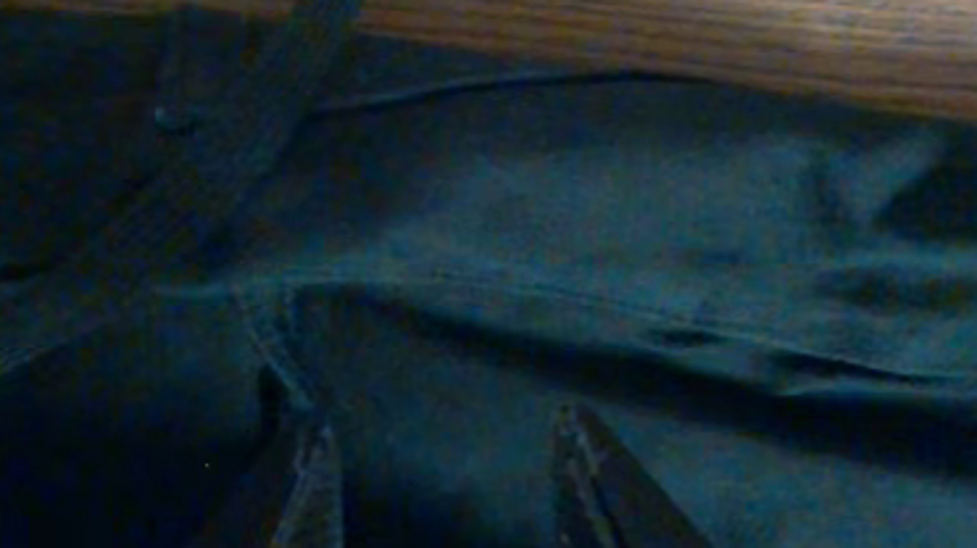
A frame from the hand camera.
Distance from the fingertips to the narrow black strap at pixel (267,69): 6 cm.
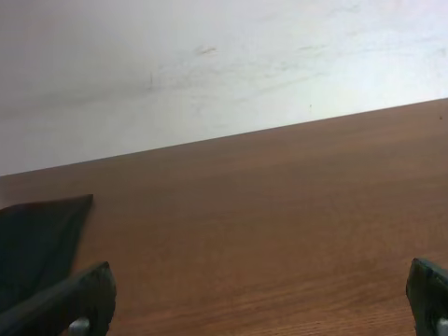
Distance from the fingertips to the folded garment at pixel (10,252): 42 cm.
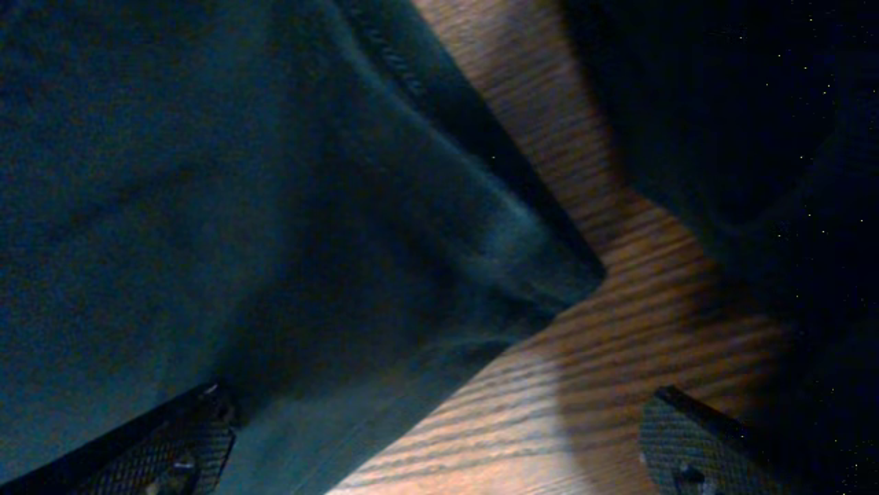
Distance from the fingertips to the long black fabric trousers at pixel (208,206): 7 cm.
